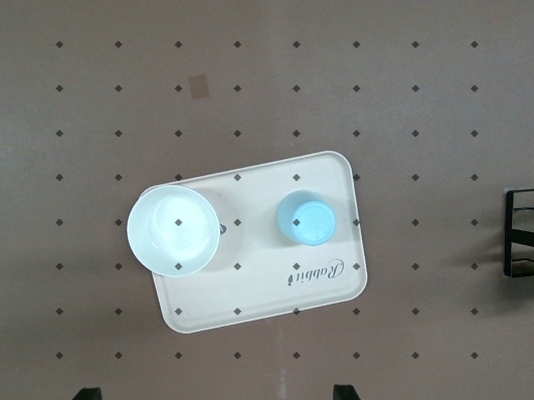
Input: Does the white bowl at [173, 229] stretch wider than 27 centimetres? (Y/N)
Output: N
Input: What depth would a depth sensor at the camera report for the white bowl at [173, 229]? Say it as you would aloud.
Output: Fifty-four centimetres
